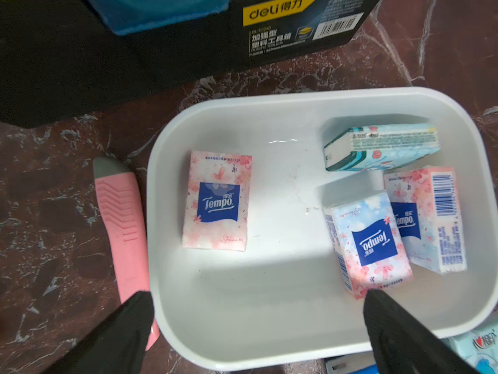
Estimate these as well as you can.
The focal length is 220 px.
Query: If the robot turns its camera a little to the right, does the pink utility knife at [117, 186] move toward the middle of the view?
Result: no
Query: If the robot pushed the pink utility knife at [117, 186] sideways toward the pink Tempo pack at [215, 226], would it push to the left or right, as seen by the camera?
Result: right
